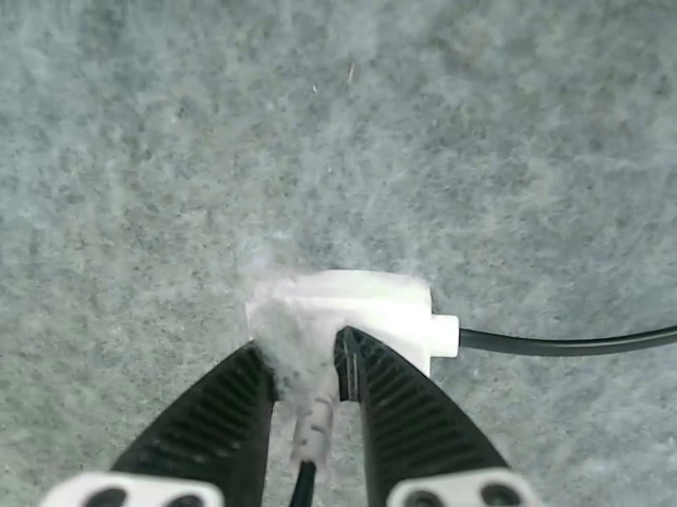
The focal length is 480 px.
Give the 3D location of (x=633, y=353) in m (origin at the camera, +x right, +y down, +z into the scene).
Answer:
(0.075, 0.026, 0.127)

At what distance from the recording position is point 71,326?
0.159m

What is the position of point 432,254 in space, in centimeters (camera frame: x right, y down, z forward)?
(2.2, 0.0, 12.5)

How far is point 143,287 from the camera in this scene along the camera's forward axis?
0.147 metres

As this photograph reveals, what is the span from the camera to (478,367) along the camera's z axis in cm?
13.7

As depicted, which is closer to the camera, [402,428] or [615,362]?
[402,428]

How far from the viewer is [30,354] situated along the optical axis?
0.169 m

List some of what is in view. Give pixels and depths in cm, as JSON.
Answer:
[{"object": "carpet", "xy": [508, 127], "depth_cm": 10.9}, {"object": "two-prong plug", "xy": [314, 417], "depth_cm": 11.6}, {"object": "outlet socket", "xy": [360, 311], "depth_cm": 12.7}]

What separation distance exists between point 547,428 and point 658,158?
0.082 m

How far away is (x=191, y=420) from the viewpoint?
0.091m

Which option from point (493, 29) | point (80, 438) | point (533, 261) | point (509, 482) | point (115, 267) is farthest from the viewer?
point (80, 438)

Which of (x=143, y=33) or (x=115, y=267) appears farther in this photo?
(x=115, y=267)

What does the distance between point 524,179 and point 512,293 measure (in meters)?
0.031

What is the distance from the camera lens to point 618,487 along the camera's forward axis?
0.484 feet

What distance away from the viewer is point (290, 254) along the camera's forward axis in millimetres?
133

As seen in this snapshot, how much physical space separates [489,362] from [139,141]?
113 mm

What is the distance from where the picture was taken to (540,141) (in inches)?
4.28

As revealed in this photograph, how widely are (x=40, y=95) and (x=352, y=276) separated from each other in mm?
95
